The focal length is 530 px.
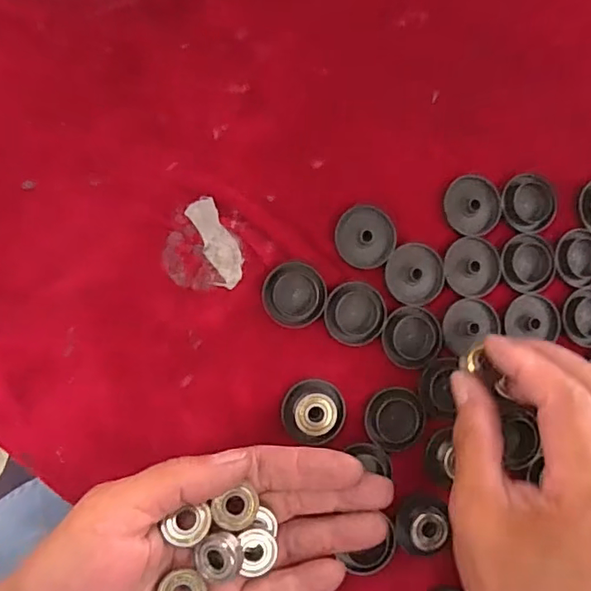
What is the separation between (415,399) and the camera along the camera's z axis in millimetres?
285

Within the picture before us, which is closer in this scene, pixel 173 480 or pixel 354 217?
pixel 173 480

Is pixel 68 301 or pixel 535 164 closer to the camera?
pixel 68 301

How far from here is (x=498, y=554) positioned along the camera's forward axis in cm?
21.7

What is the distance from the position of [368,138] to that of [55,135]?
0.531 ft

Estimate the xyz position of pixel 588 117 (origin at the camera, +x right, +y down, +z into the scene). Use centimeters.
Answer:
(17.2, -10.4, 31.1)

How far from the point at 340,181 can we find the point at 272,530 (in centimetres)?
17.9

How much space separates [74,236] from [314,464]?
0.532 feet

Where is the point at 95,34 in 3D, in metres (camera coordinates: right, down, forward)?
(-0.102, -0.133, 0.270)

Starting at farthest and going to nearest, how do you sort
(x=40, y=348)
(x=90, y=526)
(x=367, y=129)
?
(x=367, y=129), (x=40, y=348), (x=90, y=526)

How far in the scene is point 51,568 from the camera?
0.202m

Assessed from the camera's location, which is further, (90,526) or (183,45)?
(183,45)

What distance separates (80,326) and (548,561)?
0.754ft

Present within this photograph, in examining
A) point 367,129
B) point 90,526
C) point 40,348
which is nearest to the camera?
point 90,526

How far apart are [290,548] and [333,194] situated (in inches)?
7.07

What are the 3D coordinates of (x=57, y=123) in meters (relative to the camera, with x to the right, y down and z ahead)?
(-0.120, -0.086, 0.267)

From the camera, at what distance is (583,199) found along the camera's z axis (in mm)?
308

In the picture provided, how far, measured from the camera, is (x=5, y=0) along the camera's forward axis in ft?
0.857

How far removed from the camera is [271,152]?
28.1 centimetres

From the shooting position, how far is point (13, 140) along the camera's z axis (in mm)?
263

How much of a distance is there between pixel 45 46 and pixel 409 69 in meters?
0.191

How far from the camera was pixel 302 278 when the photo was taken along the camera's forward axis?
0.907 feet

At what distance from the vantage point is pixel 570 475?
7.90 inches
